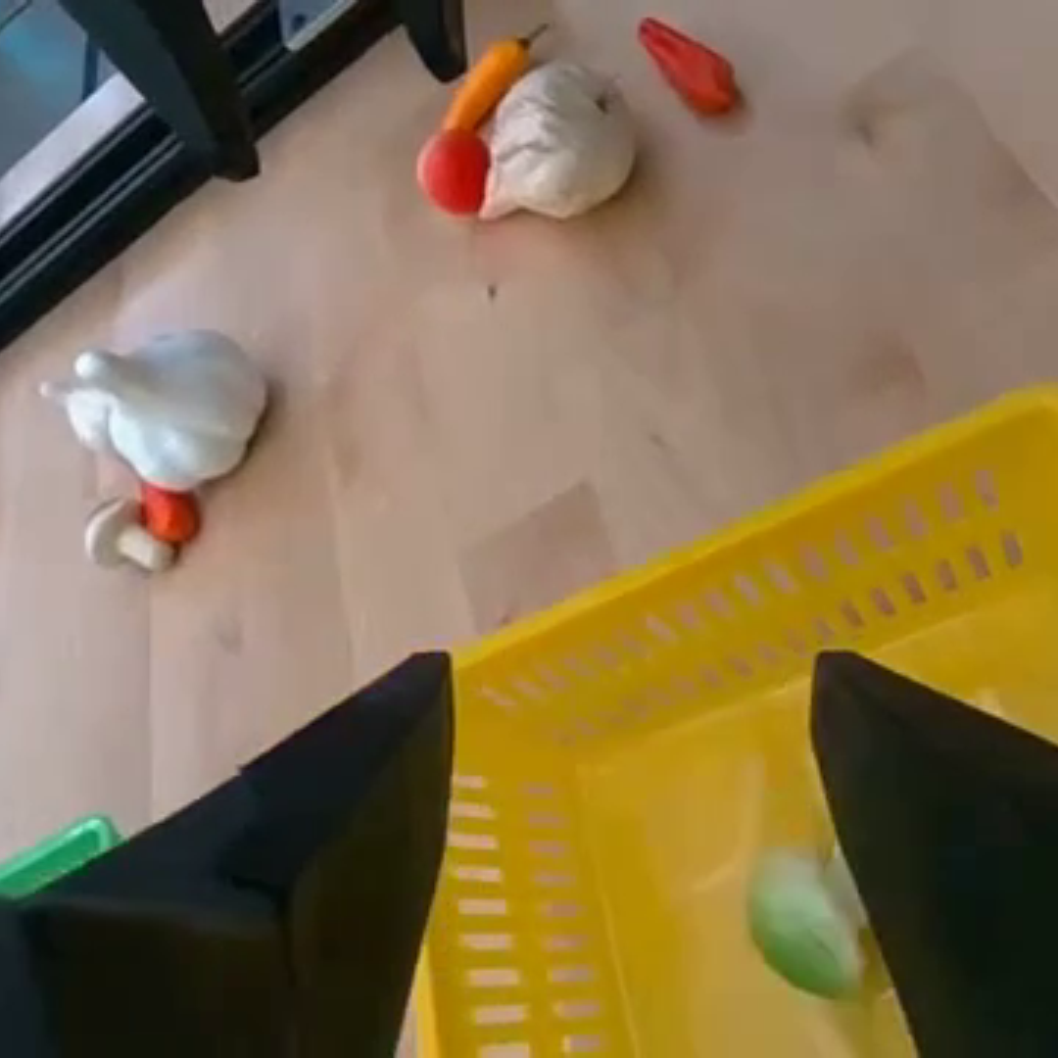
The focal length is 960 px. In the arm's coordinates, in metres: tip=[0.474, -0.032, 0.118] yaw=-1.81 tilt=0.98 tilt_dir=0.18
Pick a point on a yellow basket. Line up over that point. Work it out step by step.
Yellow basket: at (974, 559)
Where the gripper would land: (907, 870)
Offset right in the image ~ 0.028 m
Offset up in the image ~ 0.054 m
Image right, in the arm's axes = (cos(yaw), sin(yaw)) = (cos(-1.81), sin(-1.81)) = (-0.237, -0.972)
Image up, in the arm's axes = (-sin(yaw), cos(yaw)) = (0.972, -0.237)
Move = offset right * image right + offset up * image up = 0.028 * (-0.237, -0.972) + 0.054 * (0.972, -0.237) = (0.046, -0.040) m
Goal = tip + move = (0.474, -0.032) + (0.046, -0.040) = (0.520, -0.072) m
Length of the move = sqrt(0.046**2 + (-0.040)**2) = 0.061 m
Lined up before moving (within 0.02 m)? 0.061 >= 0.02, so no
